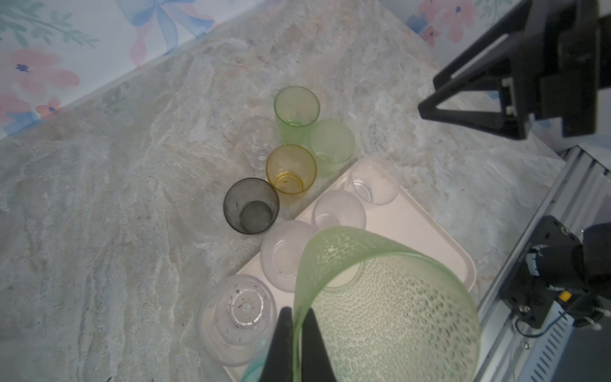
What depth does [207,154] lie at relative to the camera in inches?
15.30

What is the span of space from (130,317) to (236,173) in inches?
9.70

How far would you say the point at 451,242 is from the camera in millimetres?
376

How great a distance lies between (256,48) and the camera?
18.73 inches

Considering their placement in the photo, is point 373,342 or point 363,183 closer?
point 373,342

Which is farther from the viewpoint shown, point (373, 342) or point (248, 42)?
point (248, 42)

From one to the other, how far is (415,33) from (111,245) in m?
0.766

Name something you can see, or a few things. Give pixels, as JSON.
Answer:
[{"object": "dimpled yellow-green glass", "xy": [386, 304]}, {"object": "smoky grey glass", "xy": [251, 206]}]

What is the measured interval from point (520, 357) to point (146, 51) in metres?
0.843

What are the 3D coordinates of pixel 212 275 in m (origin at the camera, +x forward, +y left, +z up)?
(0.329, 0.135, -0.115)

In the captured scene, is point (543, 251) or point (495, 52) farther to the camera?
point (543, 251)

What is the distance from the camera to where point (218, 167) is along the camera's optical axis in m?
0.383

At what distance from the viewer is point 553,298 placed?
1.188ft

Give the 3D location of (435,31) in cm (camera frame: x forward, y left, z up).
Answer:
(55.9, -35.0, 39.7)

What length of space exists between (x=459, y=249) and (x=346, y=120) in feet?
0.992

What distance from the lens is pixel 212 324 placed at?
9.35 inches

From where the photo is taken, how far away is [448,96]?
0.592ft

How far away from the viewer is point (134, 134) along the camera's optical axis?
0.385 m
